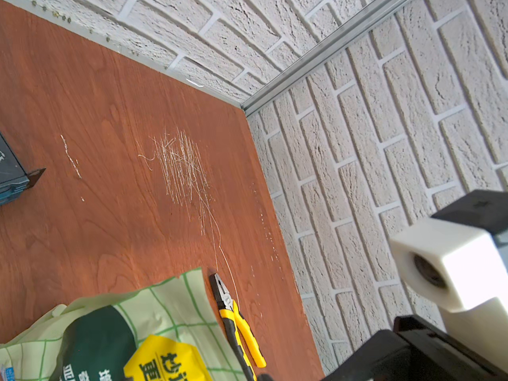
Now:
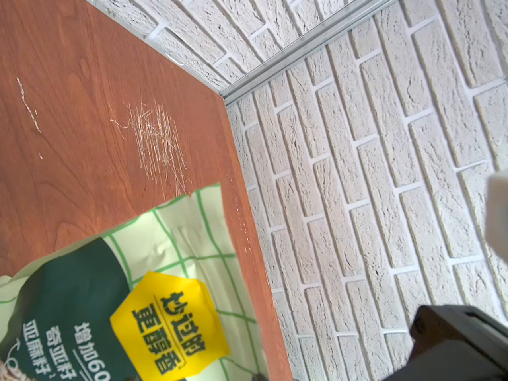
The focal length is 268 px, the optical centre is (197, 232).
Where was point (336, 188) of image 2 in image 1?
[364, 192]
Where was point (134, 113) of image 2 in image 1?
[159, 144]
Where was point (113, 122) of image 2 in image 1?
[141, 156]
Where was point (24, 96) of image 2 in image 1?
[67, 149]
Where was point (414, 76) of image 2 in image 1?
[442, 72]
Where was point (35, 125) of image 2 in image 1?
[76, 172]
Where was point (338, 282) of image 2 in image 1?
[370, 287]
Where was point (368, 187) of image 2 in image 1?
[398, 189]
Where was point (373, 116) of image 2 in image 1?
[399, 116]
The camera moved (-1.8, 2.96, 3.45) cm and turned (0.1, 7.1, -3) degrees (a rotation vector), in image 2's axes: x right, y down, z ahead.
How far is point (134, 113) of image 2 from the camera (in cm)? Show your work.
Same point in image 1: (159, 144)
Lens distortion: small, but non-square pixels can throw off triangulation
Depth by eye: about 45.9 cm
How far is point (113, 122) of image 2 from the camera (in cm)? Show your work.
Same point in image 1: (141, 156)
Lens distortion: small, but non-square pixels can throw off triangulation
Depth by eye: about 41.2 cm
